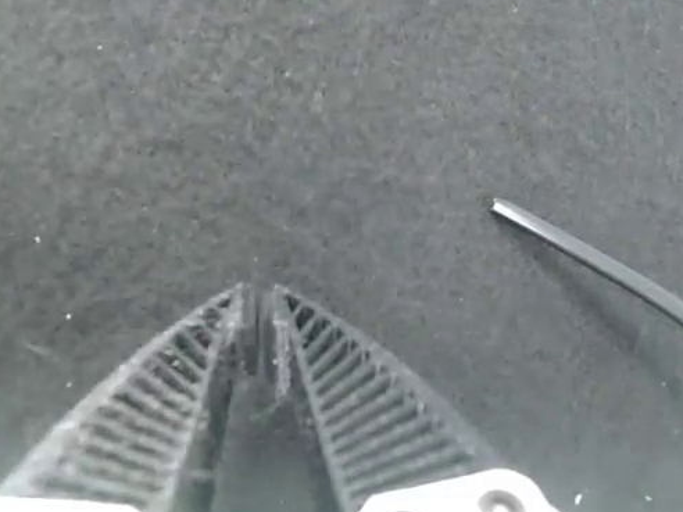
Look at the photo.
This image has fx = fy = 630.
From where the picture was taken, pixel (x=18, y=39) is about 5.6 in away.
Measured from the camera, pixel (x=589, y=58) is 7.0 in away.
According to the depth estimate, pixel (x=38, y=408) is 5.2 in from the camera.
